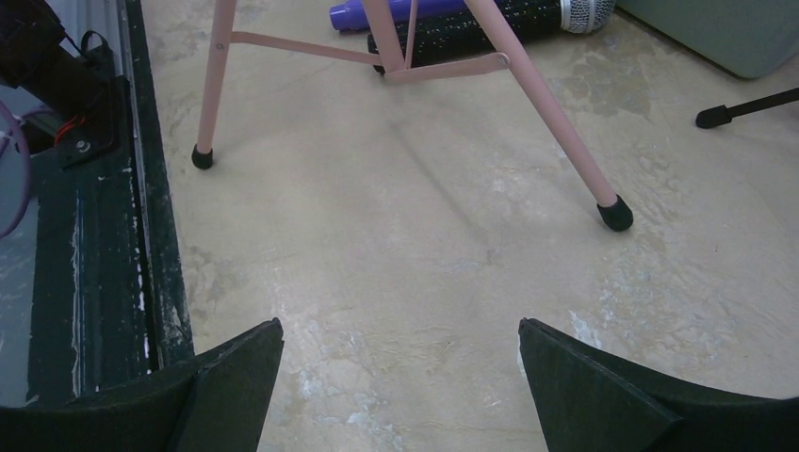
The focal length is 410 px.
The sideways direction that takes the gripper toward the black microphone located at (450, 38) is right.
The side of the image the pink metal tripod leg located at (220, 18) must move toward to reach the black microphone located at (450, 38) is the right.
